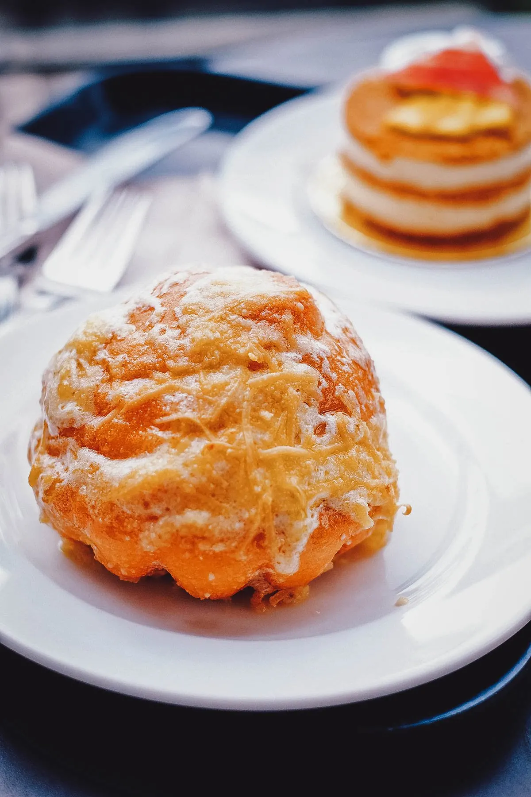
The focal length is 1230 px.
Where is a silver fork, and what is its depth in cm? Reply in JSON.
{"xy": [90, 249], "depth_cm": 46.3}
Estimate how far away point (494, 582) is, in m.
0.310
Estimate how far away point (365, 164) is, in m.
0.522
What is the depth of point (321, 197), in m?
0.537
